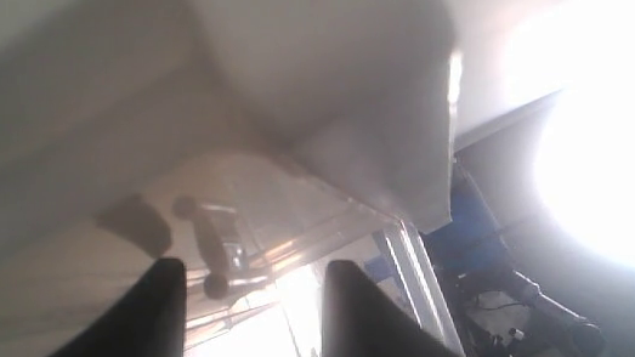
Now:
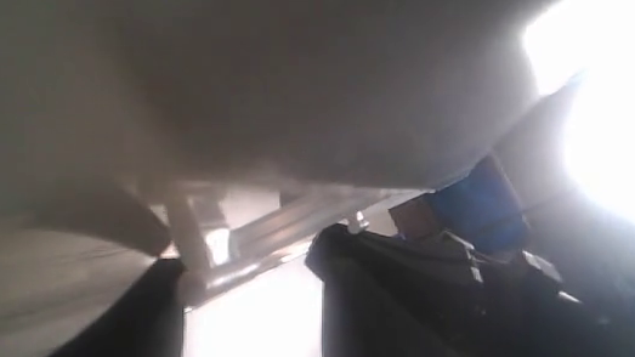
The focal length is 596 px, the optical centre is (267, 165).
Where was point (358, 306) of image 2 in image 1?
on the gripper
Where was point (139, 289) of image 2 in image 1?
on the gripper
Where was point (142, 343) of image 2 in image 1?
on the gripper
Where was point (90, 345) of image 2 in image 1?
on the gripper
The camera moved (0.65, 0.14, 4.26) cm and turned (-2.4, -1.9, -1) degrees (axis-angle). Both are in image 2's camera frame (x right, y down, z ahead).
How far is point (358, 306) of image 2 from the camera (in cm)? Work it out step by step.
Match in image 1: it moves with the camera, so can't triangulate
Estimated depth ≈ 9.7 cm
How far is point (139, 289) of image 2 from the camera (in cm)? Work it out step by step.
Match in image 1: it moves with the camera, so can't triangulate
Estimated depth ≈ 10.0 cm
